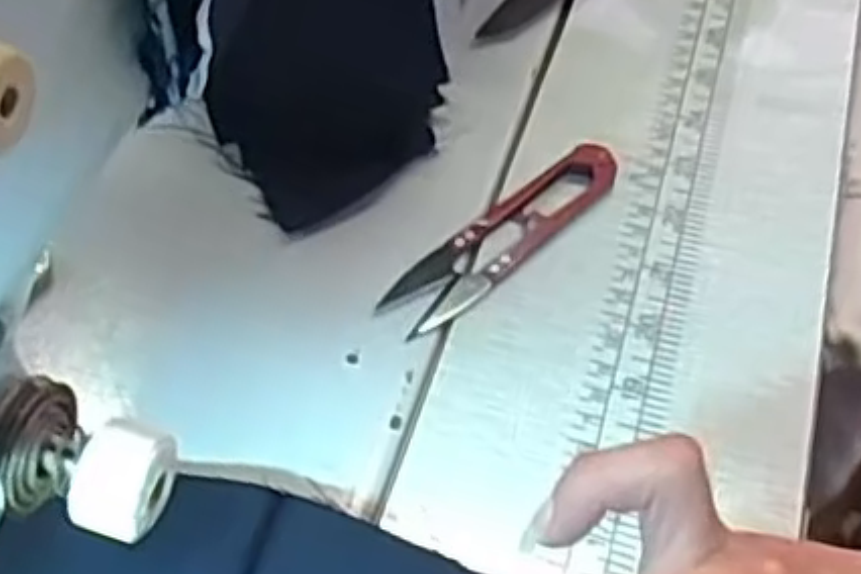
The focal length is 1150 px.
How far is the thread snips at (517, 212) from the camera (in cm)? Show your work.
Edge pixels: (375, 314), (604, 145)
Physical span ≈ 9.7 cm
Span in the image = √((604 - 375)² + (314 - 145)²) = 285 px
Depth = focal length · physical span / span in the image = 1150 · 9.7 / 285 = 39.1 cm
